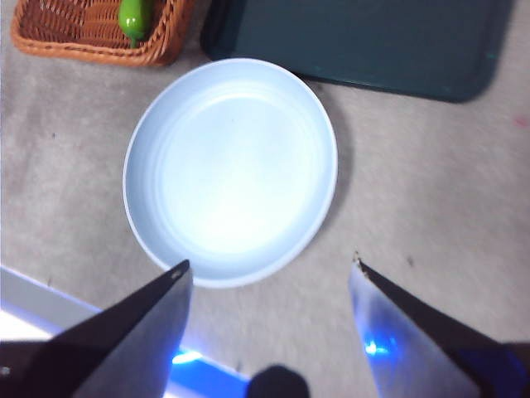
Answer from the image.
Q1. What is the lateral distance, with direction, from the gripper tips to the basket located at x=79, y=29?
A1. left 217 mm

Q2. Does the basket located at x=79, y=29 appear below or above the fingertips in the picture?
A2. above

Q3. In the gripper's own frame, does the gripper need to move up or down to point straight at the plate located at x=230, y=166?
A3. down

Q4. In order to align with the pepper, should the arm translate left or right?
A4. left

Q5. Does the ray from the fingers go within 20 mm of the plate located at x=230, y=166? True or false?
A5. false

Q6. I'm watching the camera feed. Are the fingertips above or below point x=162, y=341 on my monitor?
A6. above

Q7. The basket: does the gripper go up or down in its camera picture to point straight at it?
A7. up

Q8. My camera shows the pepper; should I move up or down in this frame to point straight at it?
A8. up

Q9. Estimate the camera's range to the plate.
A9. 347 mm

